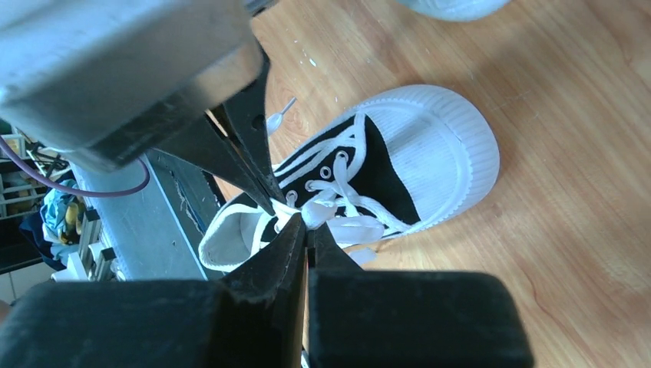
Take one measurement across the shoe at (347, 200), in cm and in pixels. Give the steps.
Actual span ≈ 8.2 cm
Endpoints: (319, 132), (365, 242)
Span in the image = sqrt((365 - 319)^2 + (242 - 132)^2) = 119 px
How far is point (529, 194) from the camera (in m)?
0.187
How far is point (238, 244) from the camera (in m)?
0.319
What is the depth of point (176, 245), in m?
0.527
